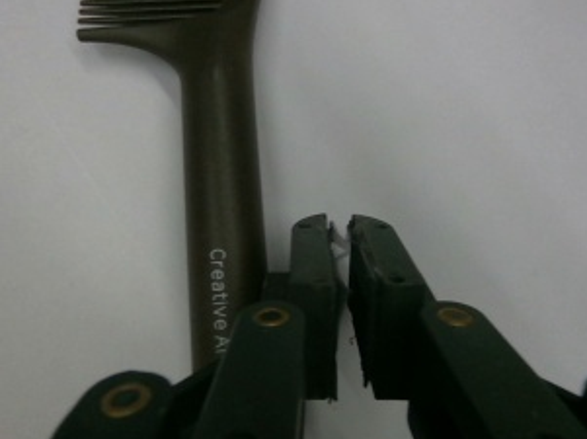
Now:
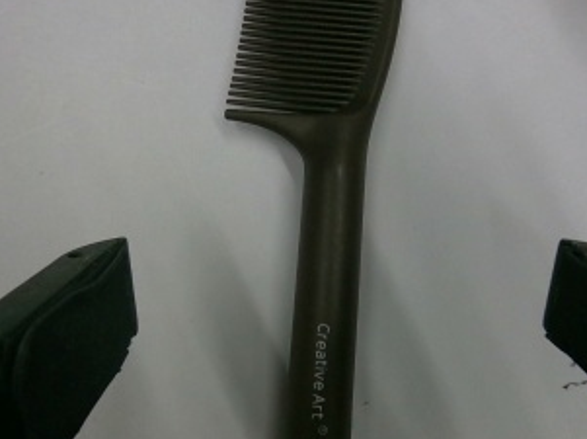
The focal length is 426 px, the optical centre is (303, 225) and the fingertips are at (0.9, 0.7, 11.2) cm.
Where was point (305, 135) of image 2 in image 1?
[174, 43]
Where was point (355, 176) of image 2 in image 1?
[237, 76]
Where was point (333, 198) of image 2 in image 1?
[213, 105]
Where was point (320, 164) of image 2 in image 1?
[196, 72]
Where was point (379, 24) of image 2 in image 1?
out of view
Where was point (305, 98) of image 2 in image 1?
[170, 5]
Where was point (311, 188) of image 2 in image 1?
[188, 100]
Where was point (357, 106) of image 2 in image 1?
[233, 3]
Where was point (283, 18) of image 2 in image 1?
out of view
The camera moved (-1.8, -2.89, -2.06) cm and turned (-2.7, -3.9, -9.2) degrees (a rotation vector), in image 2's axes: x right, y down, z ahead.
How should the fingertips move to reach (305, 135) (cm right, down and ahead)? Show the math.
Same point in image 1: (174, 43)
Lens distortion: small
With the camera's turn undone = (174, 43) rotated by (2.7, 3.9, 9.2) degrees = (235, 6)
Parallax in y = 6 - 135 = -129 px
Pixels from centre = 6 - 225 = -219 px
Depth = (focal length * move down - pixels from centre * move ahead) / parallax = (426 * (-2.89) - (-219) * (-2.06)) / (-129) = (-1231.14 - 451.14) / (-129) = -1682.28 / (-129) = 13.0 cm
Right of the camera = (x - centre x) * depth / focal length = (305 - 303) * 13.0 / 426 = 0.1 cm
Down from the camera = (y - centre y) * depth / focal length = (135 - 225) * 13.0 / 426 = -2.7 cm
Offset = (right, down, depth) - fingertips = (0.1, -2.7, 13.0) - (0.9, 0.7, 11.2) = (-0.8, -3.4, 1.8) cm
Would the fingertips close on that exact spot? no
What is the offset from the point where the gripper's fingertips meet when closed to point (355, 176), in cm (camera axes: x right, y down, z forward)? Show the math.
Same point in image 1: (237, 76)
Lens distortion: small
With the camera's turn undone = (237, 76) rotated by (2.7, 3.9, 9.2) degrees = (292, 48)
Parallax in y = 48 - 176 = -128 px
Pixels from centre = 48 - 225 = -177 px
Depth = (focal length * move down - pixels from centre * move ahead) / parallax = (426 * (-2.89) - (-177) * (-2.06)) / (-128) = (-1231.14 - 364.62) / (-128) = -1595.76 / (-128) = 12.5 cm
Right of the camera = (x - centre x) * depth / focal length = (355 - 303) * 12.5 / 426 = 1.5 cm
Down from the camera = (y - centre y) * depth / focal length = (176 - 225) * 12.5 / 426 = -1.4 cm
Offset = (right, down, depth) - fingertips = (1.5, -1.4, 12.5) - (0.9, 0.7, 11.2) = (0.6, -2.1, 1.3) cm
Would the fingertips close on that exact spot? no
